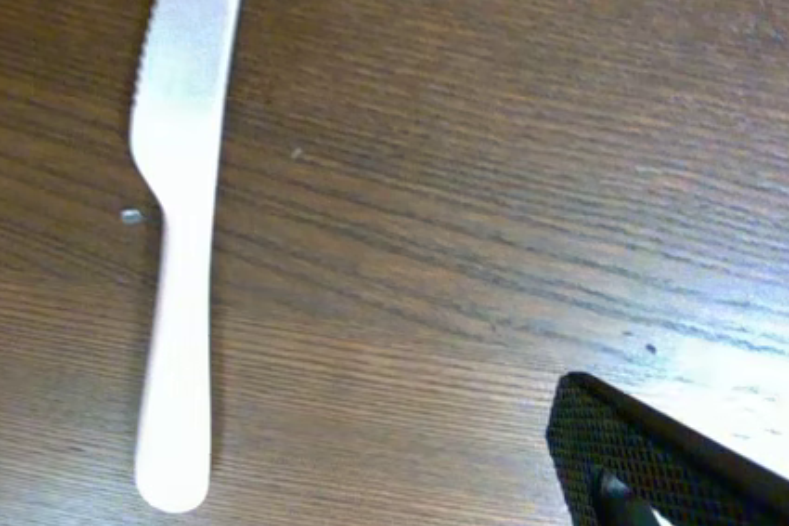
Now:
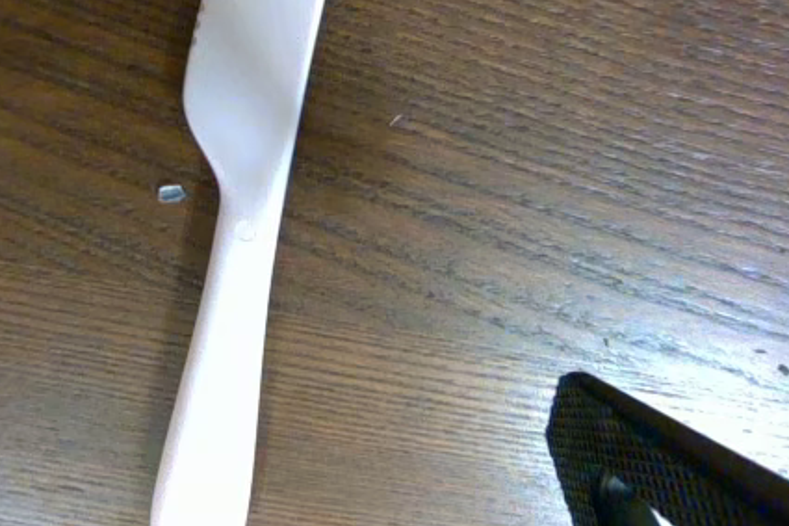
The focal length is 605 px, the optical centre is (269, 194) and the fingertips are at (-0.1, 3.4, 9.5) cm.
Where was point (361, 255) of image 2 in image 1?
[281, 260]
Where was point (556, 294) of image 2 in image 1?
[444, 289]
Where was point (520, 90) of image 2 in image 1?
[394, 125]
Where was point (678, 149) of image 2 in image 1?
[531, 167]
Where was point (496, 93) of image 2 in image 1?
[375, 129]
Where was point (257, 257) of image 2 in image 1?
[195, 264]
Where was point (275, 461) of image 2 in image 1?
[231, 427]
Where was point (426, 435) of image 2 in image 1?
[351, 407]
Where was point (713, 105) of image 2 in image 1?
[555, 130]
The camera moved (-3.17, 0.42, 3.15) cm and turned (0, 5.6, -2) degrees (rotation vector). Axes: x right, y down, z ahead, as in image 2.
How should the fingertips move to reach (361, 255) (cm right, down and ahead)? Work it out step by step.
Match in image 1: (281, 260)
Lens distortion: small
Corrected for the turn = (281, 260) rotated by (0, -5.6, 2) degrees = (219, 260)
Shift in x = 219 - 361 = -142 px
Pixels from centre = 219 - 269 = -50 px
Depth = (focal length * move right - pixels from centre * move ahead) / shift = (605 * (-3.17) - (-50) * 3.15) / (-142) = (-1917.85 - (-157.5)) / (-142) = -1760.35 / (-142) = 12.4 cm
Right of the camera = (x - centre x) * depth / focal length = (361 - 269) * 12.4 / 605 = 1.9 cm
Down from the camera = (y - centre y) * depth / focal length = (255 - 194) * 12.4 / 605 = 1.3 cm
Offset = (right, down, depth) - fingertips = (1.9, 1.3, 12.4) - (-0.1, 3.4, 9.5) = (2.0, -2.1, 2.9) cm
Between the fingers? no
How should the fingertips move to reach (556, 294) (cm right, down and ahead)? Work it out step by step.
Match in image 1: (444, 289)
Lens distortion: small
Corrected for the turn = (444, 289) rotated by (0, -5.6, 2) degrees = (378, 292)
Shift in x = 378 - 556 = -178 px
Pixels from centre = 378 - 269 = 109 px
Depth = (focal length * move right - pixels from centre * move ahead) / shift = (605 * (-3.17) - 109 * 3.15) / (-178) = (-1917.85 - 343.35) / (-178) = -2261.2 / (-178) = 12.7 cm
Right of the camera = (x - centre x) * depth / focal length = (556 - 269) * 12.7 / 605 = 6.0 cm
Down from the camera = (y - centre y) * depth / focal length = (294 - 194) * 12.7 / 605 = 2.1 cm
Offset = (right, down, depth) - fingertips = (6.0, 2.1, 12.7) - (-0.1, 3.4, 9.5) = (6.1, -1.3, 3.2) cm
Between the fingers? no
